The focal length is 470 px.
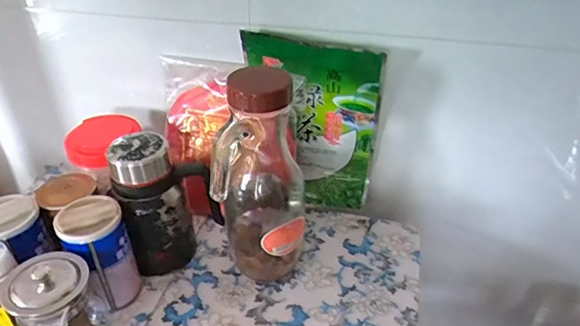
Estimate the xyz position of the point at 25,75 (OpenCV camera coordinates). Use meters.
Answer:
(-0.392, -0.130, 0.698)

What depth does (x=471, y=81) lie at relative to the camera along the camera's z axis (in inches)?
21.41

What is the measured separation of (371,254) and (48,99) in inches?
20.89

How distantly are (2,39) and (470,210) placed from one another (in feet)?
2.307

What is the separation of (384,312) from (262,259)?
152mm

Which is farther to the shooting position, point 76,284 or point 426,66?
point 426,66

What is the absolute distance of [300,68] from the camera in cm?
57.4

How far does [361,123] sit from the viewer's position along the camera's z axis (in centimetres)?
60.8

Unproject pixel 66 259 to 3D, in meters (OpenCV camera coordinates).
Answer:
(-0.220, 0.095, 0.465)

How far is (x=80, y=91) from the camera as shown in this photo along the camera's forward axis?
0.693 metres

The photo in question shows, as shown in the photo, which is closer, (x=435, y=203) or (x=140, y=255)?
(x=140, y=255)

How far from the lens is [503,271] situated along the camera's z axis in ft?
2.333

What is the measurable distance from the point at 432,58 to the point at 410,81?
0.138ft

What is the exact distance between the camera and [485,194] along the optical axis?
2.129 ft

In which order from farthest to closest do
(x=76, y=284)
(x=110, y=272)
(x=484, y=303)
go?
1. (x=484, y=303)
2. (x=110, y=272)
3. (x=76, y=284)

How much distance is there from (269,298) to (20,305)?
0.255 meters

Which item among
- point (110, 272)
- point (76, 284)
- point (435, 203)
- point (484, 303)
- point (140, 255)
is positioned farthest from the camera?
point (484, 303)

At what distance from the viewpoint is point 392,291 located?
0.560 meters

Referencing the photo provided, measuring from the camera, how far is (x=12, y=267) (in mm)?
465

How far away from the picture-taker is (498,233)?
663 mm

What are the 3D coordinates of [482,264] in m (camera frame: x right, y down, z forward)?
(0.291, 0.153, 0.710)

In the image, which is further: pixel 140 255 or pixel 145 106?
pixel 145 106

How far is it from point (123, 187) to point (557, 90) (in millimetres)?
548
